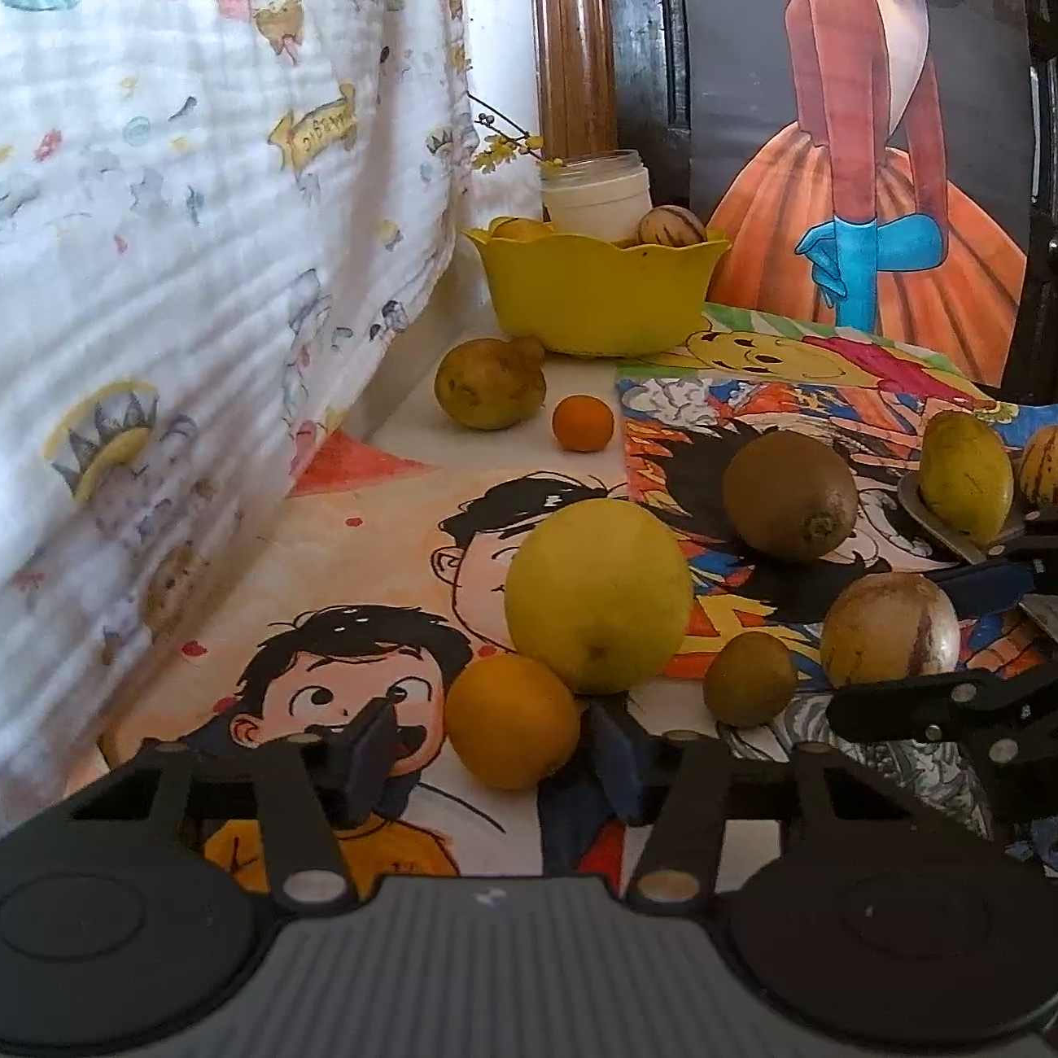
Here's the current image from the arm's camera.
Query: need width of the small orange at <512, 721>
Result: 3.3 centimeters
Query: Please give distance of the big yellow citrus at <597, 595> from the printed blanket at <80, 326>.
Result: 13.5 centimeters
Query: Next, the distance between the small orange at <512, 721> and the yellow bowl at <597, 286>.
Result: 32.8 centimeters
